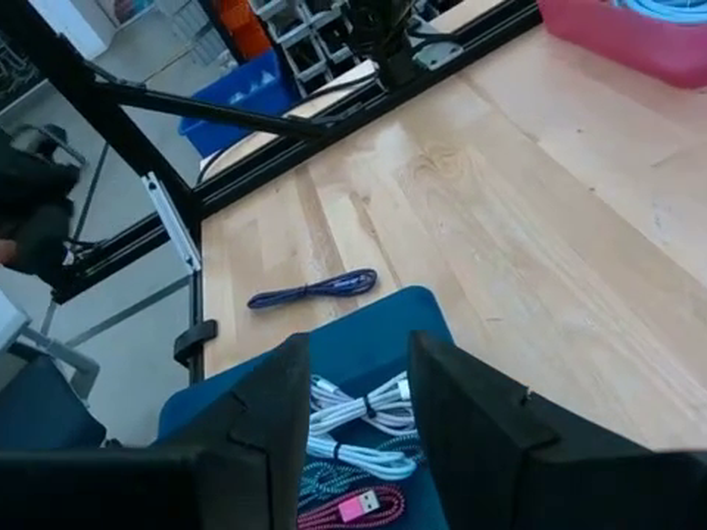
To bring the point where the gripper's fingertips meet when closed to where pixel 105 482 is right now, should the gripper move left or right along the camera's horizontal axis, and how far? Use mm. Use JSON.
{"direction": "left", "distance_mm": 19}

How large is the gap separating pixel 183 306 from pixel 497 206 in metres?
1.81

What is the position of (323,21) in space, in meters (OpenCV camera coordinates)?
(-0.139, -1.087, 2.127)

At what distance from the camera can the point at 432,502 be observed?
0.33 metres

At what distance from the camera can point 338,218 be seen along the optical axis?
22.67 inches

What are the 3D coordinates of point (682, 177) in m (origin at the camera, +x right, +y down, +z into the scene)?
(0.268, -0.072, 0.414)

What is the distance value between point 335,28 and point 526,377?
2.16 meters

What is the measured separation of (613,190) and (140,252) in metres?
0.64

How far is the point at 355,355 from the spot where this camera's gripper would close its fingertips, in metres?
0.30

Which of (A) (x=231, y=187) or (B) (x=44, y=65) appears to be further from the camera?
(A) (x=231, y=187)

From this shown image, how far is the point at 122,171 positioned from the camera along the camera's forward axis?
11.182 ft

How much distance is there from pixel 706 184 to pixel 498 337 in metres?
0.20

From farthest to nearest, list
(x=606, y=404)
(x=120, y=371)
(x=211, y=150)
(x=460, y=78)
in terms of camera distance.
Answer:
(x=211, y=150), (x=120, y=371), (x=460, y=78), (x=606, y=404)

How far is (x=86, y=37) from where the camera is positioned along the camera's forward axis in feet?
18.21

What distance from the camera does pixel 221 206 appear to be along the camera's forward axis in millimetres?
712

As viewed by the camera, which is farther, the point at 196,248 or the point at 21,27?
the point at 196,248

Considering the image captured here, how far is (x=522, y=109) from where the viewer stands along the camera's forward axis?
0.56 metres

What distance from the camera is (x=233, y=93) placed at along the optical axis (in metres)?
2.55

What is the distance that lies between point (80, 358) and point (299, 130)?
0.99 metres

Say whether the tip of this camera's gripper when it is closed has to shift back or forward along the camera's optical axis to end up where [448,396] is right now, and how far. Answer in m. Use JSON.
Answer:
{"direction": "back", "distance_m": 0.027}

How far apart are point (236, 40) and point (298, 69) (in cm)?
54.7

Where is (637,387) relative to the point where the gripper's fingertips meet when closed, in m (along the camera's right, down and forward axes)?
(0.183, 0.061, 0.217)

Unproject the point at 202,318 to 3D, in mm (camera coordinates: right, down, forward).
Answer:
(-184, 65, 566)

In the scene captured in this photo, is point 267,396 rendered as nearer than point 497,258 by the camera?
Yes

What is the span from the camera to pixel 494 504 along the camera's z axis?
0.07 m

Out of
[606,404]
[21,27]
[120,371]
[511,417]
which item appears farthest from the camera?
[120,371]

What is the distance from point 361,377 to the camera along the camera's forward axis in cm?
41.3
